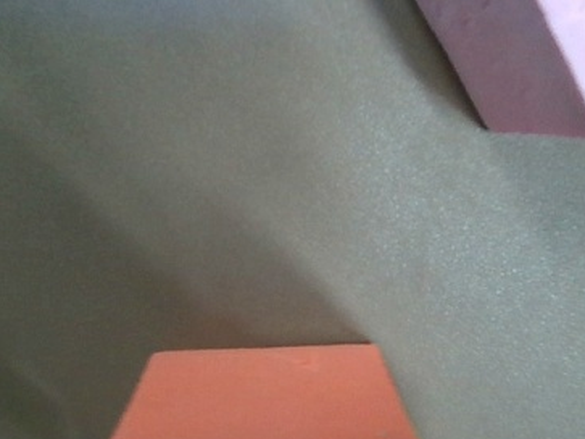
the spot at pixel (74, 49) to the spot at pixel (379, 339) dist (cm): 10.8
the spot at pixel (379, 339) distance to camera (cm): 17.0
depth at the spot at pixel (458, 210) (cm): 16.6
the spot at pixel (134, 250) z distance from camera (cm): 16.4
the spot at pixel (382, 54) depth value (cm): 15.9
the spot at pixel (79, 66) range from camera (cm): 15.6
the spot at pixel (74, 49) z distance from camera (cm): 15.5
